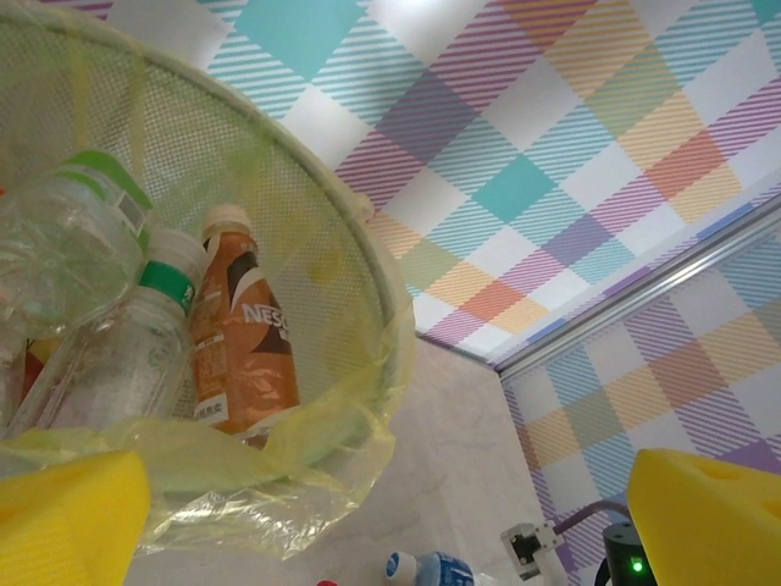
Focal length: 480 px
How far to go forward till I'm level with the brown bottle @ 244,341, in mm?
=> Around 155 mm
Does the brown bottle @ 244,341 lie left or right of the jaws?
=> Left
Estimate the left/right move needed to align the gripper with the bin @ 392,321. Measure in mm.
=> Right by 5 mm
Please estimate how far the bin @ 392,321 lies ahead of the gripper tips along its pointing axis. Measure in mm.
=> Around 183 mm
